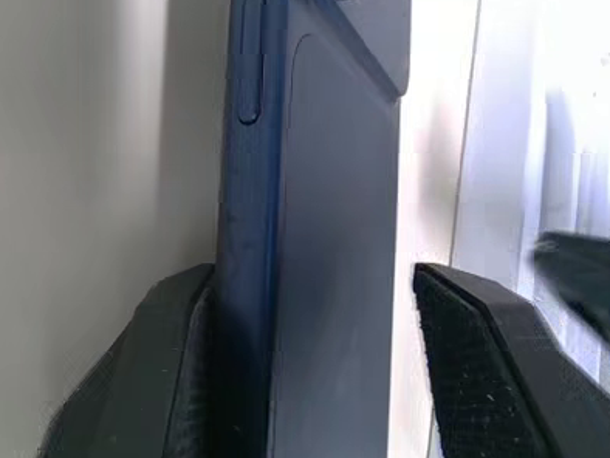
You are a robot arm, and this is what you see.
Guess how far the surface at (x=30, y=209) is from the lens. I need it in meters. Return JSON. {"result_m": 0.084}
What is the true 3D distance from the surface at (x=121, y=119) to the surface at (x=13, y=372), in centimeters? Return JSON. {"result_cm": 4.1}
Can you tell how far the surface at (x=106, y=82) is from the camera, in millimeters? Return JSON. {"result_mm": 93}
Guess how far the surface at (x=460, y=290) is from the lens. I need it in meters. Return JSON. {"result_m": 0.083}
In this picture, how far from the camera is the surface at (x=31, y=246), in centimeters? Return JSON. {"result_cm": 8.4}
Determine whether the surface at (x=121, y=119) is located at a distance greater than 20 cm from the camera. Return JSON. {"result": false}
